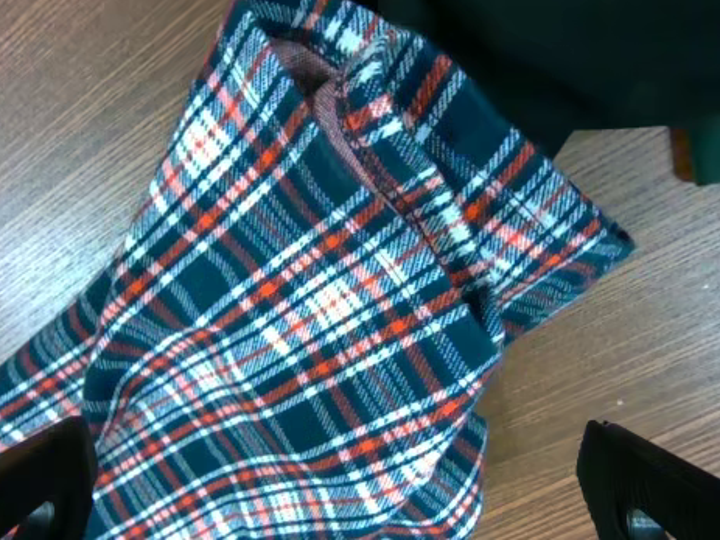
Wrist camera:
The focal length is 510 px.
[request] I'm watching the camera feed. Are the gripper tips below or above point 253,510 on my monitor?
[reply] above
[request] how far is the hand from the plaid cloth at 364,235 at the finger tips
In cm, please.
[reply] approx. 8.1 centimetres
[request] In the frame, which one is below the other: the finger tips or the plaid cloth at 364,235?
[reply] the finger tips
